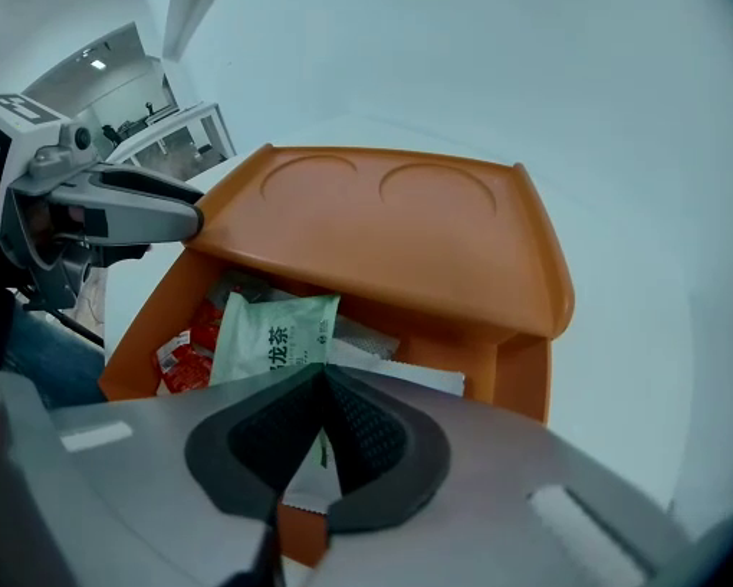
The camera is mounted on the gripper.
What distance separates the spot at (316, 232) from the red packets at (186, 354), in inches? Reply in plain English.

As the crow flies, the spot at (316, 232) to the red packets at (186, 354) is 5.1 inches.

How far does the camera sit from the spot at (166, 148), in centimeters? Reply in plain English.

In this image, the depth of the spot at (166, 148) is roughly 240.0 centimeters.

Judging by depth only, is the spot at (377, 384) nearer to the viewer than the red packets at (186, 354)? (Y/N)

Y

